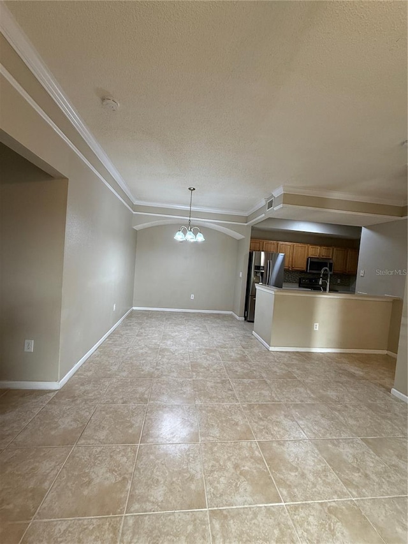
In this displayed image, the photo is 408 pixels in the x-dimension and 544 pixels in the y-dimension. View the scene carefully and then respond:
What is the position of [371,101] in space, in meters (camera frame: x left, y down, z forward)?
(-1.18, -1.20, 1.58)

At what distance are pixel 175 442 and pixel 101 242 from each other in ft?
8.09

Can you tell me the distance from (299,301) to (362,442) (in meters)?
2.04

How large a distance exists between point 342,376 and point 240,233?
3.50 meters

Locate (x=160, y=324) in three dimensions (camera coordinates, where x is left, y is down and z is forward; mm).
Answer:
(882, 1084, 4609)

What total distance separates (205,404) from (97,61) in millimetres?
2737

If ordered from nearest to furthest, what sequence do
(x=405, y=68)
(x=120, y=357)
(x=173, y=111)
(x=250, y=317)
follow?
(x=405, y=68)
(x=173, y=111)
(x=120, y=357)
(x=250, y=317)

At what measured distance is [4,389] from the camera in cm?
212

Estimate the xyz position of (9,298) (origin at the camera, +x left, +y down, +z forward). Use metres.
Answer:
(1.77, 0.24, 2.05)

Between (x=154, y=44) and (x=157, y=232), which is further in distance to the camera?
(x=157, y=232)

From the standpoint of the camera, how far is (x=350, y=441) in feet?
5.71

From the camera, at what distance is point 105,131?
223 cm

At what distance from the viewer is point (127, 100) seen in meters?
1.77

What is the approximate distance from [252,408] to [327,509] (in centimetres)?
88

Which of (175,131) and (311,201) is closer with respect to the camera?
(175,131)

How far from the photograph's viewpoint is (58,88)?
1.66 meters

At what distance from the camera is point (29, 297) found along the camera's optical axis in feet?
6.78

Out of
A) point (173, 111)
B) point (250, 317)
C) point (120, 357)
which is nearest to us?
point (173, 111)

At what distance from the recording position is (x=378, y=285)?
4152 mm

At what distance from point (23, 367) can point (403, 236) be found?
549cm

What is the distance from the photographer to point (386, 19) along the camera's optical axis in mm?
1073

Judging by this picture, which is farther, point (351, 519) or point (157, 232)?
point (157, 232)

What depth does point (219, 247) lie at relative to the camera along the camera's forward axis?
19.3 ft
